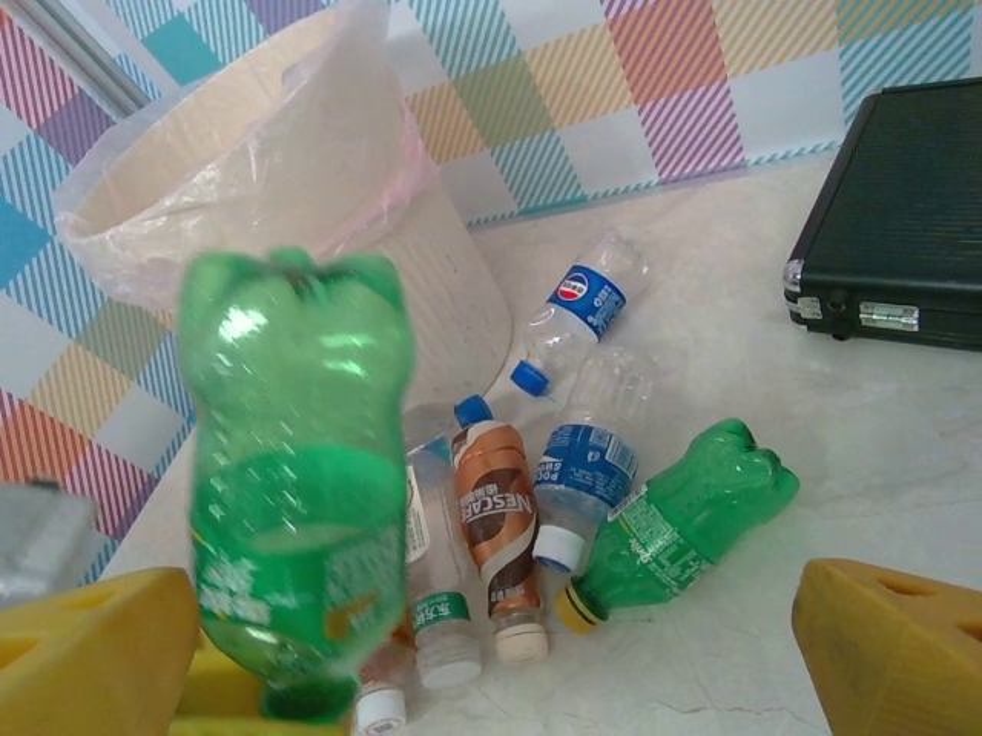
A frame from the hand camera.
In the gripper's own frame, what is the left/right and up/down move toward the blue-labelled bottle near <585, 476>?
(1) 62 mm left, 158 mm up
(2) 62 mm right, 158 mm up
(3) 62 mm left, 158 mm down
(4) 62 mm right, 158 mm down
4
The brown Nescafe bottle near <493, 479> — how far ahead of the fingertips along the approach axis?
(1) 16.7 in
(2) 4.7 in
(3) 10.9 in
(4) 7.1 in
3
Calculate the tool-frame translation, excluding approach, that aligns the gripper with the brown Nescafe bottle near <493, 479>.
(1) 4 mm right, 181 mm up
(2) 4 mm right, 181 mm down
2
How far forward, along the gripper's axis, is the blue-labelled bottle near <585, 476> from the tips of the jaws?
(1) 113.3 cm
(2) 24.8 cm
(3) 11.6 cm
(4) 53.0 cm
2
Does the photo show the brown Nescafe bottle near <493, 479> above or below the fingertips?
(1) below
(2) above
2
